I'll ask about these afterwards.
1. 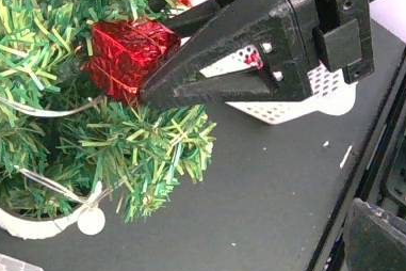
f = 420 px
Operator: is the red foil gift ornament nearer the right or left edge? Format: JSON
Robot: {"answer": "left"}
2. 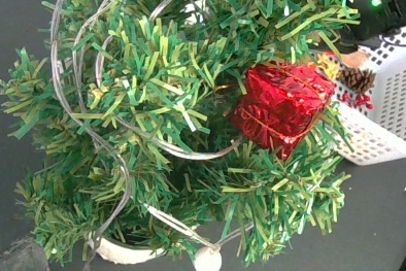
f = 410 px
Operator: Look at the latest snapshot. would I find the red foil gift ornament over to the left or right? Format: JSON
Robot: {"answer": "right"}
